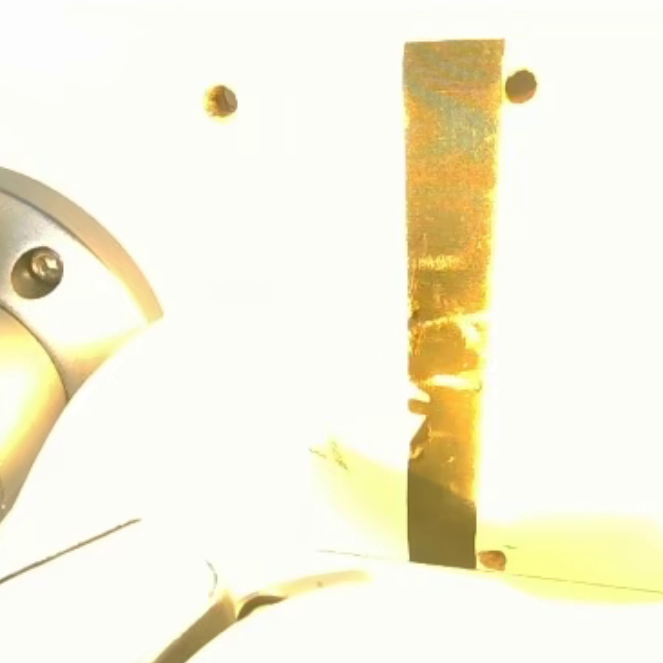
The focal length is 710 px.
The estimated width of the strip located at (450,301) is 1.9 cm.
